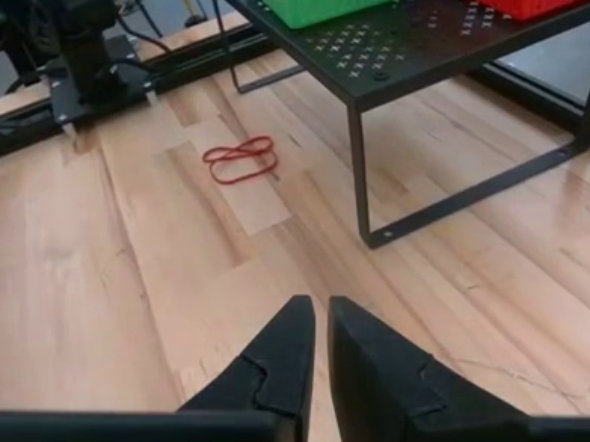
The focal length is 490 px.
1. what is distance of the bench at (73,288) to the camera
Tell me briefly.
About 39.7 centimeters from the camera.
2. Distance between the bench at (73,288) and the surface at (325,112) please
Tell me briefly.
30.5 centimeters
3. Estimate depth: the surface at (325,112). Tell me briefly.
Around 52.8 centimeters.
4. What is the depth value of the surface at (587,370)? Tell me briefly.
28.4 centimeters or so.
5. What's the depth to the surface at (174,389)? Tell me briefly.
31.5 centimeters.
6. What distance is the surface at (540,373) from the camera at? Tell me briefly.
Close to 28.6 centimeters.
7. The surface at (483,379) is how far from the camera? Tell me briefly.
It's about 28.9 centimeters away.
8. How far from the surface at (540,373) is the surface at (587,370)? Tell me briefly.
Estimated: 2.6 centimeters.
